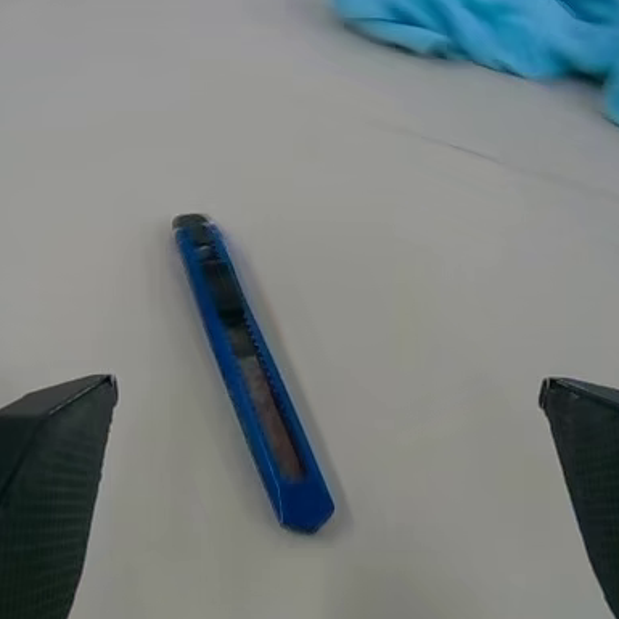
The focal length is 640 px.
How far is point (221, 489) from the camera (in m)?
0.159
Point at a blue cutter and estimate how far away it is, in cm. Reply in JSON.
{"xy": [290, 475], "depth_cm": 15.9}
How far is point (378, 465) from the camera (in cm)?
17.1
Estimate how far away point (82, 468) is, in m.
0.090
